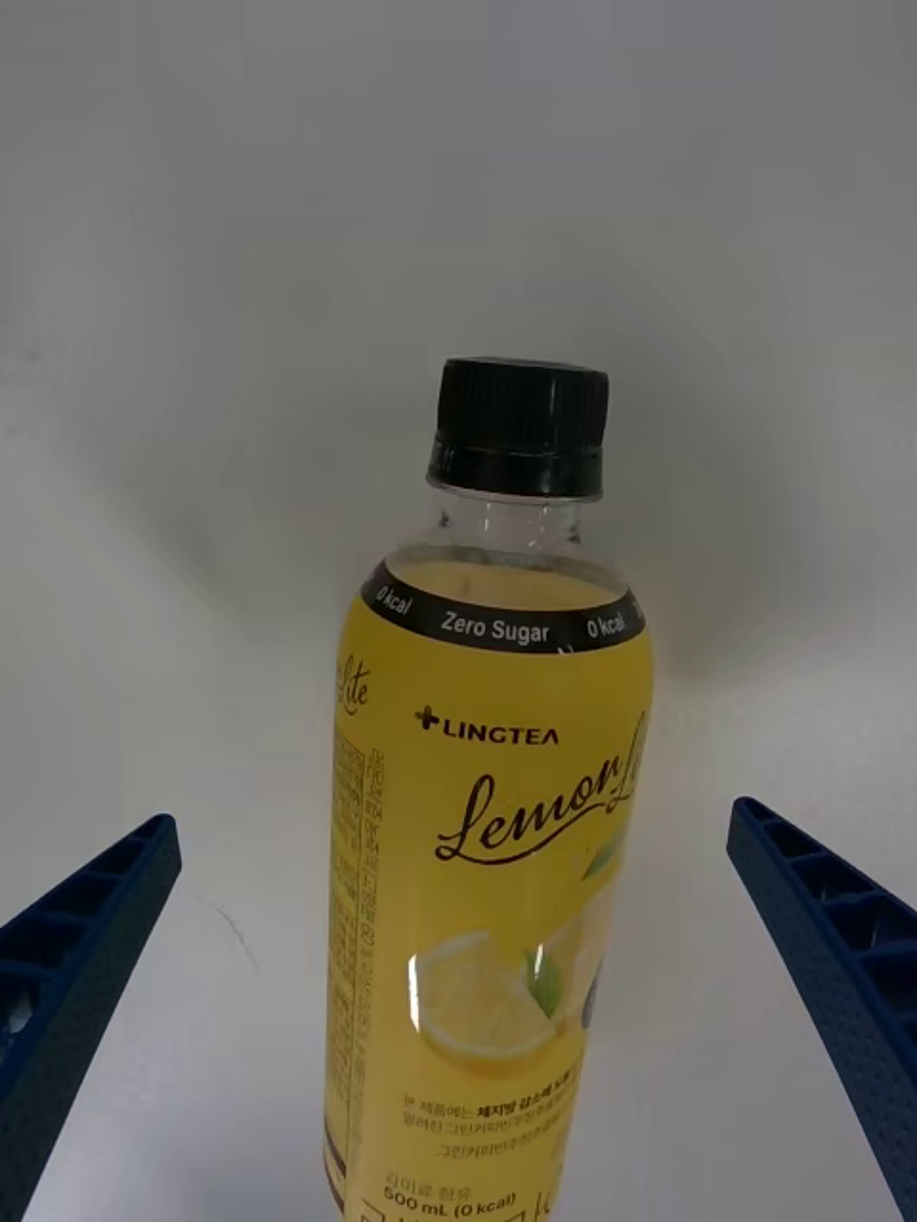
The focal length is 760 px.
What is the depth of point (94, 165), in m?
0.175
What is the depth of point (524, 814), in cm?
12.9
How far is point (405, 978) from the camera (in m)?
0.145
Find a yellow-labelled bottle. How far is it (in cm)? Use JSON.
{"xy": [493, 860], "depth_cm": 13.2}
